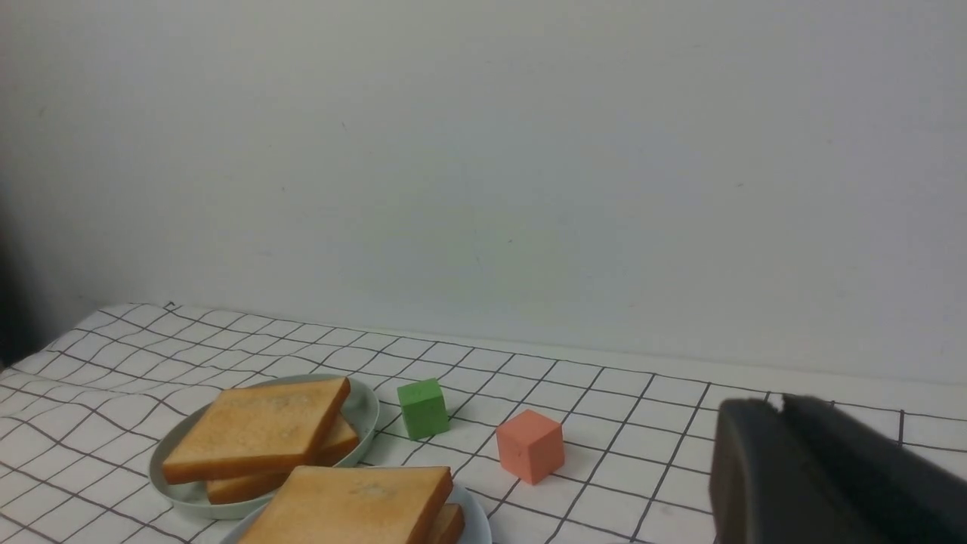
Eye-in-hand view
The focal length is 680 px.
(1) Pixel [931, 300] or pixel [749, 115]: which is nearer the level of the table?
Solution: It's pixel [931, 300].
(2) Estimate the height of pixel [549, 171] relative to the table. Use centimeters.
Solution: Its height is 18.1 cm.
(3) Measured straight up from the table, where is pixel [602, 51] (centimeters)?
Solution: Its height is 28.3 cm.
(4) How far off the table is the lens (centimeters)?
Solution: The camera is at 33.2 cm.
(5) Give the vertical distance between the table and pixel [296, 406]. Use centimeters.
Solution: It's 3.8 cm up.
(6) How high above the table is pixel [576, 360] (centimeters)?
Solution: It's 0.0 cm up.
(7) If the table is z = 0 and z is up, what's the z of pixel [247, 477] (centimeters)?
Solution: It's 2.1 cm up.
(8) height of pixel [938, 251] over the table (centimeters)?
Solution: Its height is 11.7 cm.
